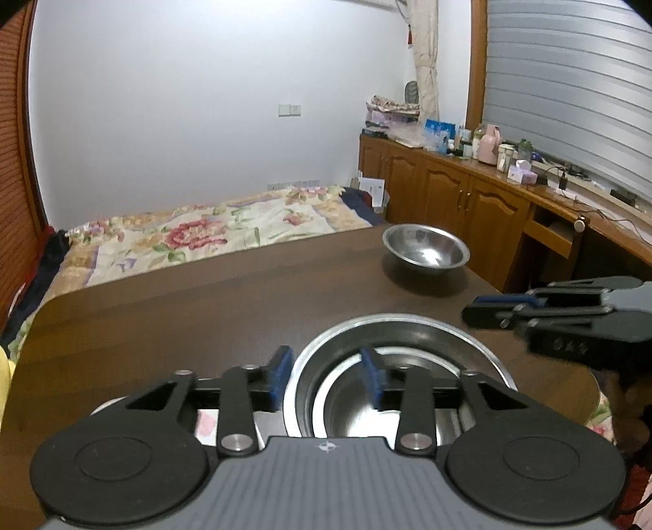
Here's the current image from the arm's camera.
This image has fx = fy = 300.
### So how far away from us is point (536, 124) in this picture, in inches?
Depth: 49.7 inches.

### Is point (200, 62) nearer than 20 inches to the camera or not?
No

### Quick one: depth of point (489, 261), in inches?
Depth: 53.7 inches.

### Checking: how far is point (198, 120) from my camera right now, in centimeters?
About 166.6 centimeters from the camera.

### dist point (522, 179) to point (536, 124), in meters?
About 0.518 meters, straight-line.

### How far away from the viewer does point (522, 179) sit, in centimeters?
Close to 116.5 centimeters.

